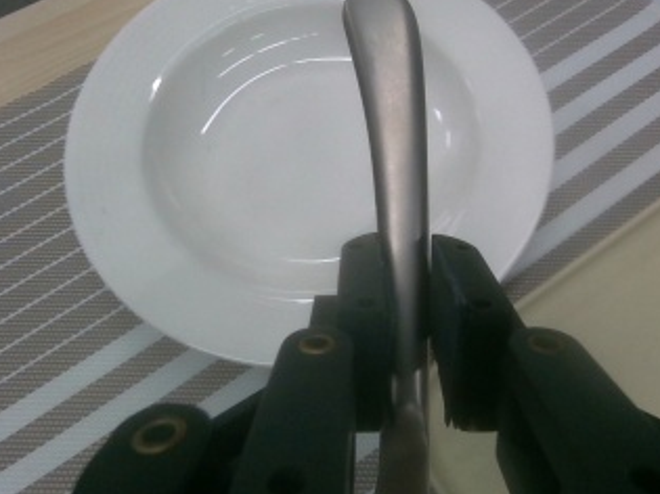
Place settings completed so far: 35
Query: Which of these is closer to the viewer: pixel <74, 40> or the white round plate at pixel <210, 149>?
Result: The white round plate at pixel <210, 149>, it seems.
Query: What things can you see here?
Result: A plate, a metal utensil, a striped mat and gripper fingers.
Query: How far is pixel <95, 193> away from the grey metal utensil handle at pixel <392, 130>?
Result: I'd say 151 mm.
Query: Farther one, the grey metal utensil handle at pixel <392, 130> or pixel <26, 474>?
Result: Pixel <26, 474> is the farther one.
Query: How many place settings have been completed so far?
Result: 35 place settings have been completed so far.
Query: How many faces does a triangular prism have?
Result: A triangular prism has five faces.
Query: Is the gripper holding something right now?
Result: Yes, it is holding a metal utensil.
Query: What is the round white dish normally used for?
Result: It is normally used for serving food.
